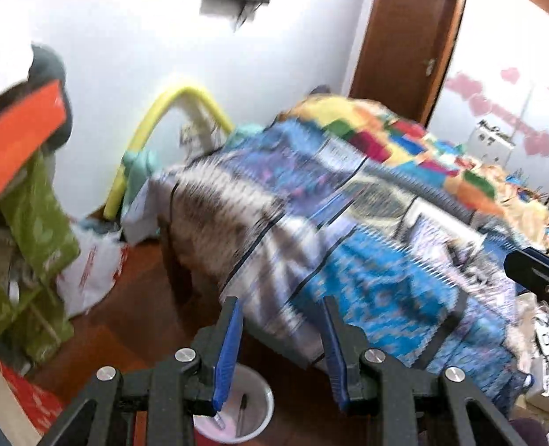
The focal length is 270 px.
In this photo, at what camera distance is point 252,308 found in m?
0.468

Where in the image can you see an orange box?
(17, 138)

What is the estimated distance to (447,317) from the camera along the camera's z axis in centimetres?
39.2

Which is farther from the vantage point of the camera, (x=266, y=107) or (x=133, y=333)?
(x=266, y=107)

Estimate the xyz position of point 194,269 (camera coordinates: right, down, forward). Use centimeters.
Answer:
(-17.6, 10.2, 57.2)

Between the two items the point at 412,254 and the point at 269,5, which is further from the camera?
the point at 269,5

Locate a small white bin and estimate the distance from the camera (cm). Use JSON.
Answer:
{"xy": [266, 398], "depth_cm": 49.3}

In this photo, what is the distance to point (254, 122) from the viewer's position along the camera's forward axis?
177.3 cm

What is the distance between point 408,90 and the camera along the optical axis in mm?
2441

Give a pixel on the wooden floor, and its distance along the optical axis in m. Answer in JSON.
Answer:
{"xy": [114, 340], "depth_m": 0.683}

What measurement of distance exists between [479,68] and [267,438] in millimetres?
2699

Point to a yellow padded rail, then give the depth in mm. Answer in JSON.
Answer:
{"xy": [156, 109], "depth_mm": 1004}

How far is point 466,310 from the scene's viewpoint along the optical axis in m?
0.388

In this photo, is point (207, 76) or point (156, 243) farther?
point (207, 76)

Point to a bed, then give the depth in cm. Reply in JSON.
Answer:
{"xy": [370, 217], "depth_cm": 56.1}

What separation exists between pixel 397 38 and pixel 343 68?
732 millimetres

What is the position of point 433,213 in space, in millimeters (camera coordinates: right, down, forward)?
(414, -30, 620)

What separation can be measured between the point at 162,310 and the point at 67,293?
0.340m

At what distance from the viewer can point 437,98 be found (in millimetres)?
1842

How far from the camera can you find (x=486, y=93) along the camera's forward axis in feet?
5.080

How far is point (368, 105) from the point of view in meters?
1.152

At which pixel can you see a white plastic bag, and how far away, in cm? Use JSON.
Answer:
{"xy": [92, 270], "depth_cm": 72.7}

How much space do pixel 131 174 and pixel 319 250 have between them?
2.493 ft
